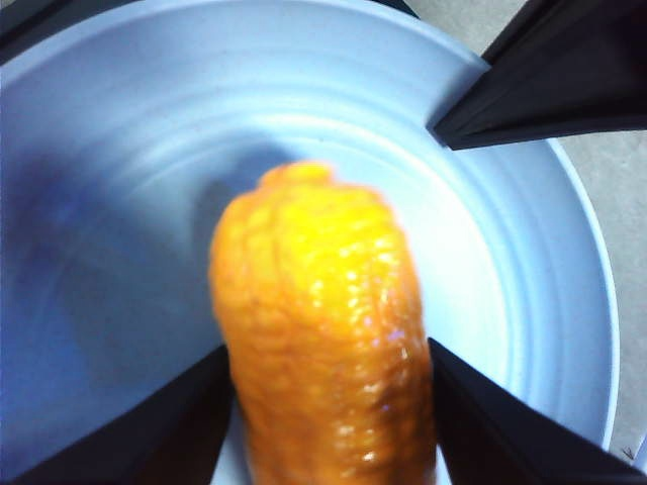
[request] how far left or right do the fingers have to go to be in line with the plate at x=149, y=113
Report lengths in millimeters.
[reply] The lateral offset of the plate from the gripper fingertips is 53 mm left.
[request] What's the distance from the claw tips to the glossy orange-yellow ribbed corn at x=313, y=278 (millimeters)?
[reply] Right now, the glossy orange-yellow ribbed corn is 32 mm from the gripper tips.
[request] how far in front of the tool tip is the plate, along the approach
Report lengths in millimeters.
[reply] The along-axis distance from the fingertips to the plate works out to 30 mm.
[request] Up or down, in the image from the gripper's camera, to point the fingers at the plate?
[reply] From the wrist cam's viewpoint, getting the tool on the plate means going up.
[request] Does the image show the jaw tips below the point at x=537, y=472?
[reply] No.
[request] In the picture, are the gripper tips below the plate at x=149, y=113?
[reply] Yes.
